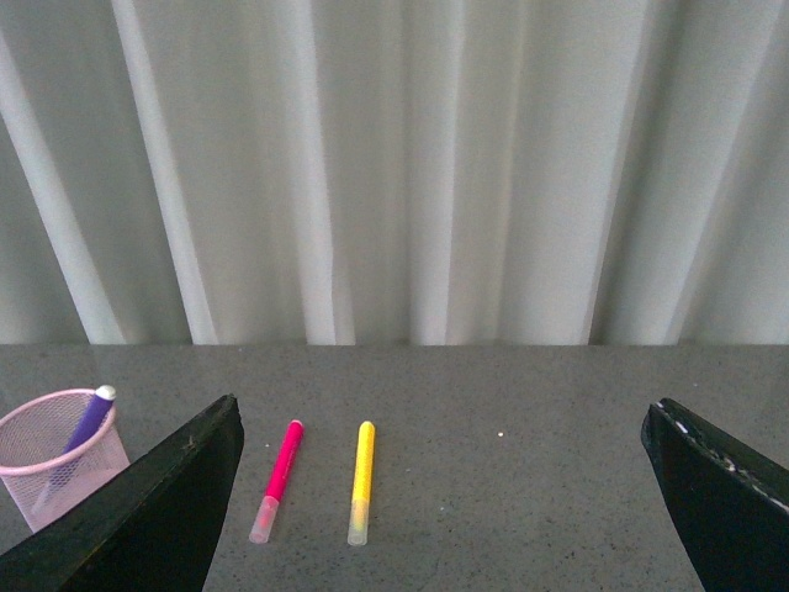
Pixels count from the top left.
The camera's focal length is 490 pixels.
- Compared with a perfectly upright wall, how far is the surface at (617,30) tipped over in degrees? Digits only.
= 3
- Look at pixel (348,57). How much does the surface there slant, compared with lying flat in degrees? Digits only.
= 88
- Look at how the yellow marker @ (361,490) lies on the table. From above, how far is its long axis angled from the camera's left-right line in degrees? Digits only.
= 88
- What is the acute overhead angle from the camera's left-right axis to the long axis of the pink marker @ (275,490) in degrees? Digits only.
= 85
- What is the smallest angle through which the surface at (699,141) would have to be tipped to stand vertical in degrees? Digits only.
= 4
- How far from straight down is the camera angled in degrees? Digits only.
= 63
